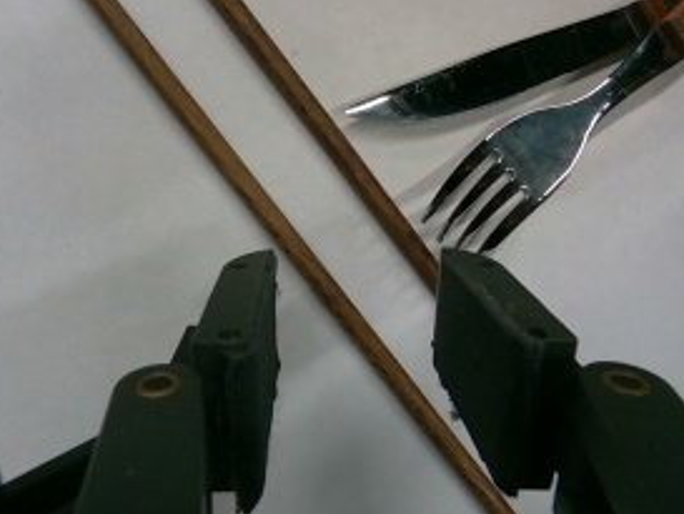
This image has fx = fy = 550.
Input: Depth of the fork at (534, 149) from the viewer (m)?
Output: 0.158 metres
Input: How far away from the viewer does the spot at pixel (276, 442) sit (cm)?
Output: 12.5 centimetres
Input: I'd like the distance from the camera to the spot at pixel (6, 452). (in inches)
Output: 4.3 inches
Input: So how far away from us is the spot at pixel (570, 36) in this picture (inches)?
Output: 6.8 inches
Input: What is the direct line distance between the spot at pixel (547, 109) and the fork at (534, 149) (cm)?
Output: 1.3 centimetres
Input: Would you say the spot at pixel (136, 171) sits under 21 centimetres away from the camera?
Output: yes
